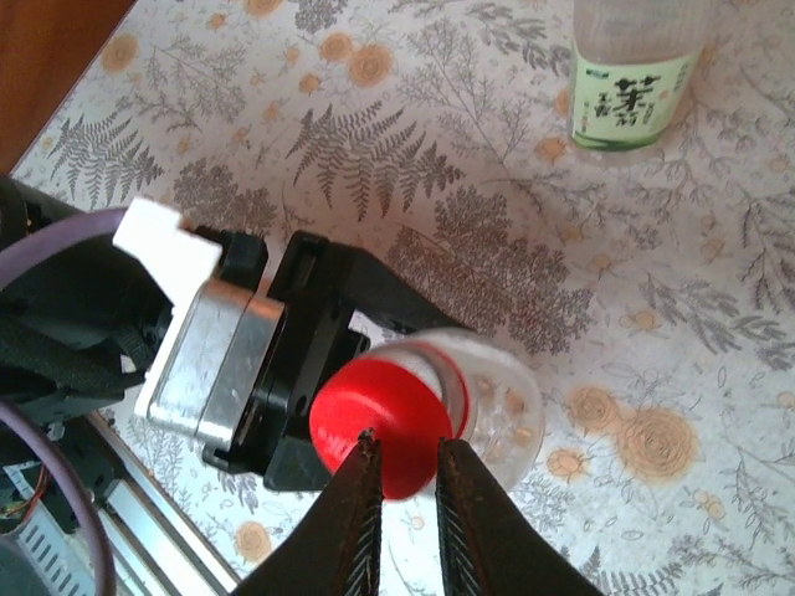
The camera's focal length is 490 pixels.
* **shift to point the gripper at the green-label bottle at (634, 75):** Right by 11.3 cm / up by 6.5 cm.
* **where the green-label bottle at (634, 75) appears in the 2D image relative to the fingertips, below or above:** Above.
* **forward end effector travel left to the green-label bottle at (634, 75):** 19.0 cm.
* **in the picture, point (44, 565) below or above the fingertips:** Below.
